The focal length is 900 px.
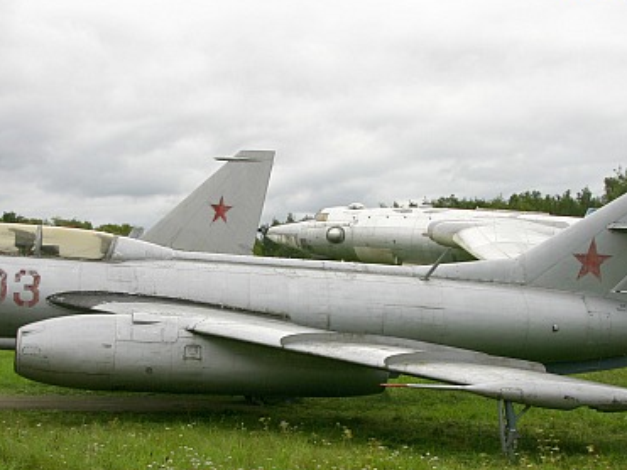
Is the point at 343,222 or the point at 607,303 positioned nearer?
the point at 607,303

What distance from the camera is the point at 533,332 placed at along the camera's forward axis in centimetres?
1149

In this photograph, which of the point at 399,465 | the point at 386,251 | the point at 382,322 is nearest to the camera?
the point at 399,465

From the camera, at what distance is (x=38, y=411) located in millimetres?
10510

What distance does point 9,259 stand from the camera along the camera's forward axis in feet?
35.9

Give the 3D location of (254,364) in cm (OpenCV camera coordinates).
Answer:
(-64, 141, 975)

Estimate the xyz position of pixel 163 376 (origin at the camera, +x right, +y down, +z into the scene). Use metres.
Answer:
(-1.62, 1.52, 9.57)

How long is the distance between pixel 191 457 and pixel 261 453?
673 millimetres

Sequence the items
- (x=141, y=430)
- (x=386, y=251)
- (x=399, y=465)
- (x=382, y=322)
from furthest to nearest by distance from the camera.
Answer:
(x=386, y=251), (x=382, y=322), (x=141, y=430), (x=399, y=465)

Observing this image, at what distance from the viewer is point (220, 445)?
27.8 ft

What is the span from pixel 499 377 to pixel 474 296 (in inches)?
114

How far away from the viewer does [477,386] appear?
27.0 ft

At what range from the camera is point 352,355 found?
920 centimetres

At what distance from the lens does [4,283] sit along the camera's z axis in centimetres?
1059

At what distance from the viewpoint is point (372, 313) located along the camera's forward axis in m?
11.2

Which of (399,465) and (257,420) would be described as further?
(257,420)

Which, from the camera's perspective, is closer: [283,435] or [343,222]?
[283,435]

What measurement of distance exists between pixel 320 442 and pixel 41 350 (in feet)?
10.0

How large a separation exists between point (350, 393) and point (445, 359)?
1280 millimetres

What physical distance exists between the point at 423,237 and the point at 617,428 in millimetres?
19377

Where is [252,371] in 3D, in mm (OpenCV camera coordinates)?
(-663, 1479, 9738)

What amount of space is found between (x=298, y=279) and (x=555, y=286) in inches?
134

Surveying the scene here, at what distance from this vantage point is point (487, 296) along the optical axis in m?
11.6
